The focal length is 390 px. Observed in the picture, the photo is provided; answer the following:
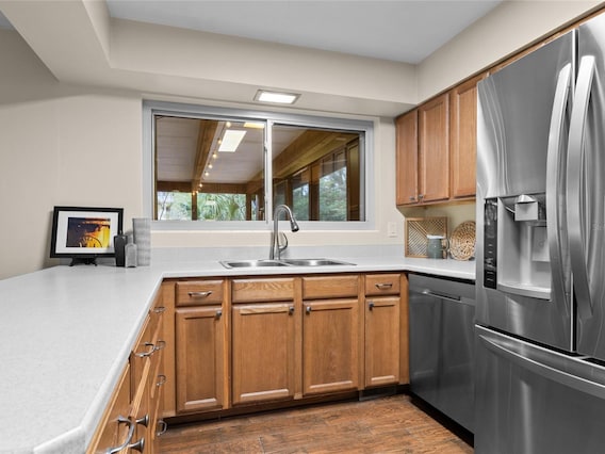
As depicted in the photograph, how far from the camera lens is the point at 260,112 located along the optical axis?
2.94 meters

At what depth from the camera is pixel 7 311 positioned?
3.42 ft

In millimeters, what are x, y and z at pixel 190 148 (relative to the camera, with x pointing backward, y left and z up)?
(-2839, 825, 574)

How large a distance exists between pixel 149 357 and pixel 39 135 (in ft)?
6.06

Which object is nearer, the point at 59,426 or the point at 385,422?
the point at 59,426

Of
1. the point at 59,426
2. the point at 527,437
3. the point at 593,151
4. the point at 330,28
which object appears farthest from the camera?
the point at 330,28

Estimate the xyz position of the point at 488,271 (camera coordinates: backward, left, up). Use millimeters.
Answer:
(-1652, -771, -184)

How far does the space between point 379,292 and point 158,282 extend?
1.36m

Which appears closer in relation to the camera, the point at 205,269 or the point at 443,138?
the point at 205,269

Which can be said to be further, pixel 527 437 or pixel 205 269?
pixel 205 269

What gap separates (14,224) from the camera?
233cm

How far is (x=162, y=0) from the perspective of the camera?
2.09 m

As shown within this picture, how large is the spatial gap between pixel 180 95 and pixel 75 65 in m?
0.67

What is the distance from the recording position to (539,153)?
141 cm

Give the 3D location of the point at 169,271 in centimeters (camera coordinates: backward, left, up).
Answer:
(-209, 72, -24)

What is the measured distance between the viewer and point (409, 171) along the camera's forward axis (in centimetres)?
304

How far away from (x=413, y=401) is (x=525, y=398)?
1.06 meters

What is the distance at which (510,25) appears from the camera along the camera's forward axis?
2.15m

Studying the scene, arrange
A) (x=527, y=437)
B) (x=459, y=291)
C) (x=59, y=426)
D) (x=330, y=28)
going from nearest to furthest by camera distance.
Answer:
(x=59, y=426) → (x=527, y=437) → (x=459, y=291) → (x=330, y=28)

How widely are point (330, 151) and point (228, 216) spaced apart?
1029mm

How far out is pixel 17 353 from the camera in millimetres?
695

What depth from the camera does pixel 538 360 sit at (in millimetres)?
1430

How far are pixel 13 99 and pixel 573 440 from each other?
3.20m
